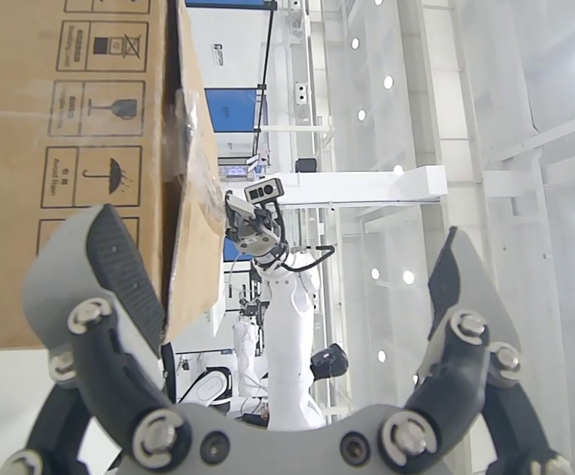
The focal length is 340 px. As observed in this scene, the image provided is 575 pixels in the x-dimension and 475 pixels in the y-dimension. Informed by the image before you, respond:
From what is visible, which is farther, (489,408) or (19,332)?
(19,332)

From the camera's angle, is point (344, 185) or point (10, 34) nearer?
point (10, 34)

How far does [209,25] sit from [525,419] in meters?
3.532

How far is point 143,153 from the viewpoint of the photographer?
16.8 cm

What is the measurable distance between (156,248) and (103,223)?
67 millimetres

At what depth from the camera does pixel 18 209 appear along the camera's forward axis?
0.157 metres

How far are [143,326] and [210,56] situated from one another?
383.0 centimetres

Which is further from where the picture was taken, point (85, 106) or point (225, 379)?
point (225, 379)

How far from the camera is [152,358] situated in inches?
3.49

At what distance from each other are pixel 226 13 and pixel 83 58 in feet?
10.578

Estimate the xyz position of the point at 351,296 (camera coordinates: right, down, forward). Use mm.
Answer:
(1258, 1151, 6642)

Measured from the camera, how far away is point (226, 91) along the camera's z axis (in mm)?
3856

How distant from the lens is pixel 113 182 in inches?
6.47

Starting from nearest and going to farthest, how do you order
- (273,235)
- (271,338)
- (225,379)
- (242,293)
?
(273,235), (271,338), (225,379), (242,293)

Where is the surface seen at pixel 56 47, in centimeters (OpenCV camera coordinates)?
(-12.7, -10.4, 16.8)

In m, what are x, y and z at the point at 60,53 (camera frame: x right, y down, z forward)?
(-0.124, -0.100, 0.168)

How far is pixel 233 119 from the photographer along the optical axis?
444.6 cm

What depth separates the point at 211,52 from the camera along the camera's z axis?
325.5 cm

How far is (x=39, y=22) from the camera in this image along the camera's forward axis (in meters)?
0.169

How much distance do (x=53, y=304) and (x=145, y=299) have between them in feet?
0.095

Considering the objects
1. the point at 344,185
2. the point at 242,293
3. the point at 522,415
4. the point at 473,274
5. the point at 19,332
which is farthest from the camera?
the point at 344,185

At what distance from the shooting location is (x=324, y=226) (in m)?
7.094
